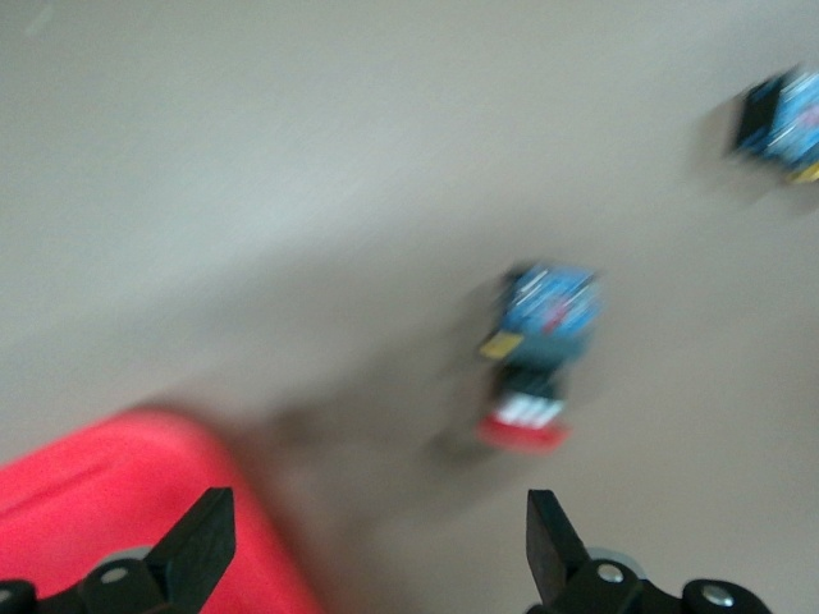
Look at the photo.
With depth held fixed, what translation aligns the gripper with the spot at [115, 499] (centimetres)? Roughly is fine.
left by 12; down by 2
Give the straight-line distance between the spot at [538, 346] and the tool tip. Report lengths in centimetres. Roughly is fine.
10
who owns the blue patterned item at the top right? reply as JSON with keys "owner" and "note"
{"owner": null, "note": "can't tell from the photo"}
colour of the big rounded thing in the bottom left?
red
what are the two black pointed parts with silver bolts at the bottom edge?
gripper fingers
